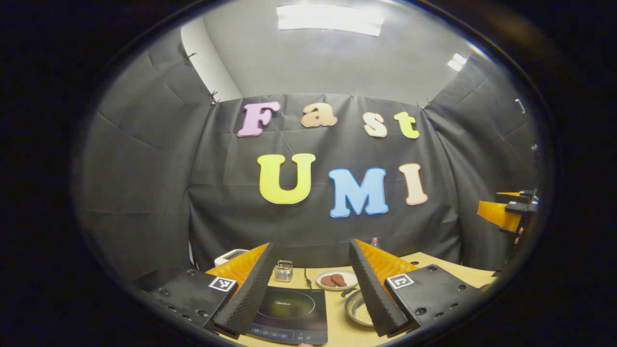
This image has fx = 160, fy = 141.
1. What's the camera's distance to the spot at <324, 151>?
93.3 centimetres
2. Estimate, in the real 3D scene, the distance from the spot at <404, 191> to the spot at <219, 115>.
154.7 centimetres
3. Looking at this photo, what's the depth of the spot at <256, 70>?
175.7 centimetres
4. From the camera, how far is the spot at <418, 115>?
101.0 centimetres
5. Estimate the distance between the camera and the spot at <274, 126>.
100.8 centimetres
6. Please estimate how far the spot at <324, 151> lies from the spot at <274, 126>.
40.7 centimetres
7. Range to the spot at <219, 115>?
106.2 centimetres
